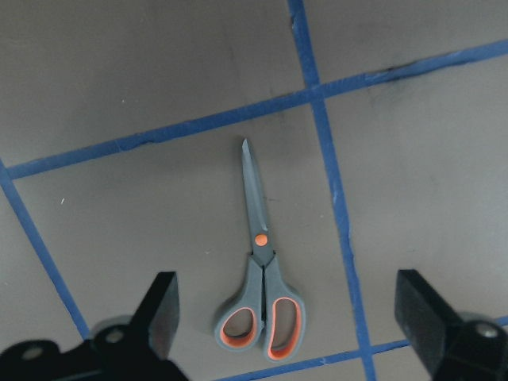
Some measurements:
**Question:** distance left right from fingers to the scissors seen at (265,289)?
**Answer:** 1.0 centimetres to the left

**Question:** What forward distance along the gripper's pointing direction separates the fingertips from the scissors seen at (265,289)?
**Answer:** 13.4 centimetres

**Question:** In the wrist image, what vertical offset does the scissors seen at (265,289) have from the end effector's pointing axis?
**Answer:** 7.3 centimetres down

